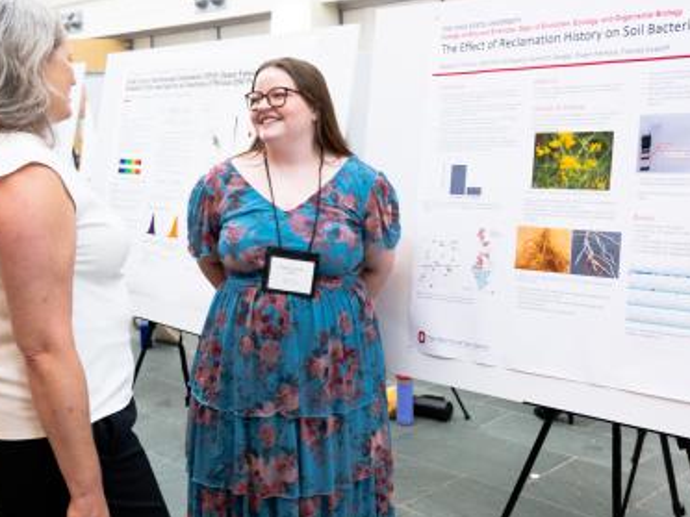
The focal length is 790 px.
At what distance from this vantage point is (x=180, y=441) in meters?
3.79

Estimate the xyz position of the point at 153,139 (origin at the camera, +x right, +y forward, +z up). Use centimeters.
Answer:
(-78, 320, 48)

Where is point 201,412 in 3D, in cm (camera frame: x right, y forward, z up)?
(-36, 203, -38)

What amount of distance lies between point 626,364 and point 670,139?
505mm

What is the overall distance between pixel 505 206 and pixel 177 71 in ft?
5.59

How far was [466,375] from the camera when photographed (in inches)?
80.5

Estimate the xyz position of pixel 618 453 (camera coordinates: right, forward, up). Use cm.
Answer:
(87, 253, -61)

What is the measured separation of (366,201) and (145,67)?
1.69 m

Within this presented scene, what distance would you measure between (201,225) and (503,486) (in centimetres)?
185

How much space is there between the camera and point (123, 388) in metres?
1.41

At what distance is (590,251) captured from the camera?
5.96ft

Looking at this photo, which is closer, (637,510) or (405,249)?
(405,249)

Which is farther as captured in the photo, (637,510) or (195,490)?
(637,510)

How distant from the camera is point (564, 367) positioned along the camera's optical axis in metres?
1.87

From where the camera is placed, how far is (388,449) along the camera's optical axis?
2.09 m

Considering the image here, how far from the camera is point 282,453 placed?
193 cm

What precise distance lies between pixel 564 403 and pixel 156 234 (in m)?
1.83

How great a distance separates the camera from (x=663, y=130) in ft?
5.62

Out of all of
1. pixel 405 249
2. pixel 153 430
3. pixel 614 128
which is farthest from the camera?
pixel 153 430

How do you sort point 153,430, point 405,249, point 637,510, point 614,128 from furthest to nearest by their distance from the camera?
point 153,430
point 637,510
point 405,249
point 614,128

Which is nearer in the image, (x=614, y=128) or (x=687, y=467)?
(x=614, y=128)

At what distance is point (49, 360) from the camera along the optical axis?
4.01ft

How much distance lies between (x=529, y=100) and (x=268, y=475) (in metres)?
1.11
